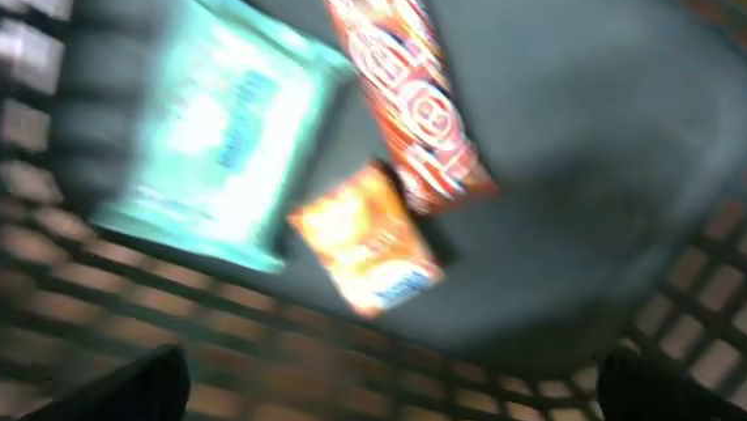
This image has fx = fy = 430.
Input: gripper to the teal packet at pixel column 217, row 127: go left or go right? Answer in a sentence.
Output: The teal packet at pixel column 217, row 127 lies to the gripper's left.
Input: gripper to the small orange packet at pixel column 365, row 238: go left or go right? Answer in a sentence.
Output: The small orange packet at pixel column 365, row 238 lies to the gripper's left.
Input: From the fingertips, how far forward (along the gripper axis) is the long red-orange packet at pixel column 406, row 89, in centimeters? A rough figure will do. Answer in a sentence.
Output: The forward offset of the long red-orange packet at pixel column 406, row 89 from the gripper's fingertips along the gripper's axis is 15 centimeters.
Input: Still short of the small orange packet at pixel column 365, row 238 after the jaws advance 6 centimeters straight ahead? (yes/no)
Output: yes
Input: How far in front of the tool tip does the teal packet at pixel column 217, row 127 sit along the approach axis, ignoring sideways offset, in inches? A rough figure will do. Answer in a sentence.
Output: The axial distance from the jaws to the teal packet at pixel column 217, row 127 is 5 inches.
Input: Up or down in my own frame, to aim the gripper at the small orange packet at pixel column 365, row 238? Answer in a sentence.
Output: In the end effector's frame, the vertical direction toward the small orange packet at pixel column 365, row 238 is down.
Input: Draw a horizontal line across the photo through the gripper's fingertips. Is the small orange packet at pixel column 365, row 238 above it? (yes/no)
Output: Yes.
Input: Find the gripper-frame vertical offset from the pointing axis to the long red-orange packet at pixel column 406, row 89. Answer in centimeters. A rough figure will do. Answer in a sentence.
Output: For the arm to point straight at the long red-orange packet at pixel column 406, row 89, its up/down shift in the gripper frame is 4 centimeters up.
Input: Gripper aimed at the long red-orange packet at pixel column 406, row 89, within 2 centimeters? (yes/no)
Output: no
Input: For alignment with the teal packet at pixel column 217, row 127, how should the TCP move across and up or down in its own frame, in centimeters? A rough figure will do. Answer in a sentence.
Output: The in-plane displacement from the gripper axis to the teal packet at pixel column 217, row 127 amounts to 9 centimeters left and 2 centimeters up.
